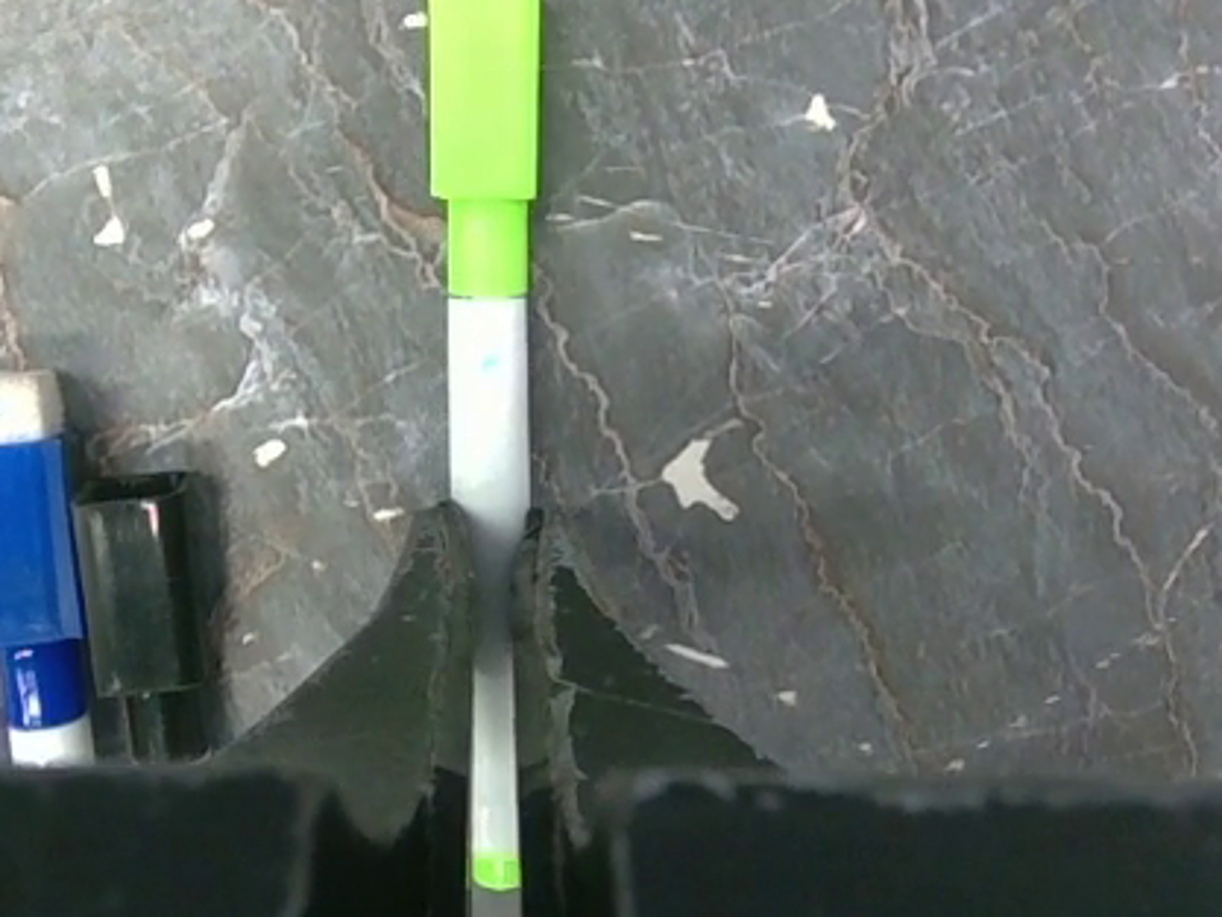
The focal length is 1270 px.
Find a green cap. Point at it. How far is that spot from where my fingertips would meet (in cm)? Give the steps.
Where the fingertips would meet: at (501, 536), depth ≈ 15.0 cm
Green cap: at (482, 7), depth ≈ 13.5 cm
Ahead = object depth - fingertip depth = 13.5 - 15.0 = -1.5 cm
Right of the fingertips ≈ -0.2 cm
Down from the fingertips ≈ -5.8 cm
Straight-line distance = √(ahead² + right² + down²) = √((-1.5)² + (-0.2)² + (-5.8)²) = 6.0 cm
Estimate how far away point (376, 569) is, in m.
0.155
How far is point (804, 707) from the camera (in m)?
0.161
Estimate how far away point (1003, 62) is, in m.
0.150
